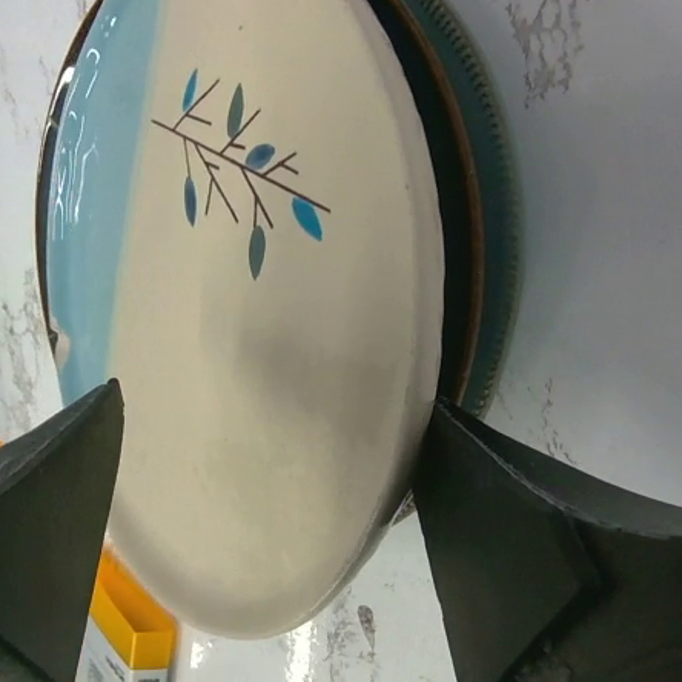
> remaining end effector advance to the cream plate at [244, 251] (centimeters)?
3.9 centimeters
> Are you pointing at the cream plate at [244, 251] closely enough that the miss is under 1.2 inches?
yes
